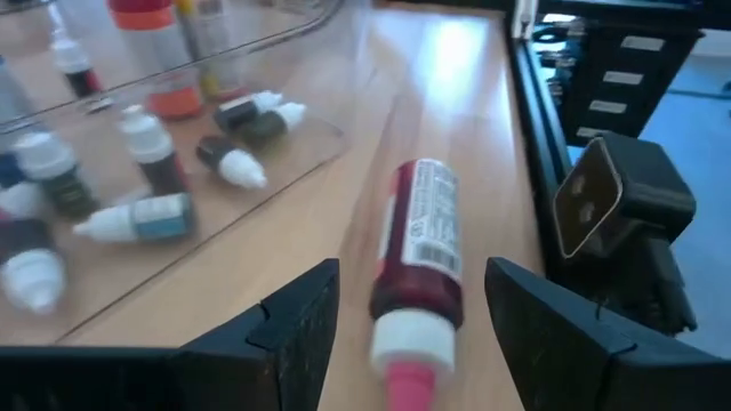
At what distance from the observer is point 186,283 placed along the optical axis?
0.166 meters

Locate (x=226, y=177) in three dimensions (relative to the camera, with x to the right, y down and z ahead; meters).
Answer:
(-0.079, -0.018, 0.206)

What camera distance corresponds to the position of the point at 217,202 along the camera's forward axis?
205mm

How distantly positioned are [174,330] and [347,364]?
72 millimetres

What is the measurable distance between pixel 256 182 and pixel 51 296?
9.9cm

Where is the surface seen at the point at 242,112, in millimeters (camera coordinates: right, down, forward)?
(-79, -61, 233)

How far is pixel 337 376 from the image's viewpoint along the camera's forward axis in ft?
0.458

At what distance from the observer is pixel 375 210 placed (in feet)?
0.678

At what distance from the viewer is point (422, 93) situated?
1.041 ft

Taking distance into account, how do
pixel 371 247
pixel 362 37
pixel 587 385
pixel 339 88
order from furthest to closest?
1. pixel 362 37
2. pixel 339 88
3. pixel 371 247
4. pixel 587 385

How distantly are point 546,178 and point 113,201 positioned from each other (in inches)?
9.86

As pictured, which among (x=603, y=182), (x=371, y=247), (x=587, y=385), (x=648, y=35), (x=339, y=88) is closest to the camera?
(x=587, y=385)

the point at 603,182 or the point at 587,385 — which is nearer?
the point at 587,385

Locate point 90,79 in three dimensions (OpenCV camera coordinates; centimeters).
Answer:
(-20.5, -9.6, 27.0)

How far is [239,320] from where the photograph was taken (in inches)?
2.70

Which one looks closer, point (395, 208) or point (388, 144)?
point (395, 208)

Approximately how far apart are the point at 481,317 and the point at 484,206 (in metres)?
0.075

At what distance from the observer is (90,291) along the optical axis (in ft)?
0.527

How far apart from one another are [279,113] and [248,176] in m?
0.059

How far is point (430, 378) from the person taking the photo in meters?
0.118

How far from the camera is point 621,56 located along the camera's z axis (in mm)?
489

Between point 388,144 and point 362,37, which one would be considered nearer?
point 388,144

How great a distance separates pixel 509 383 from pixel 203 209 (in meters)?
0.169
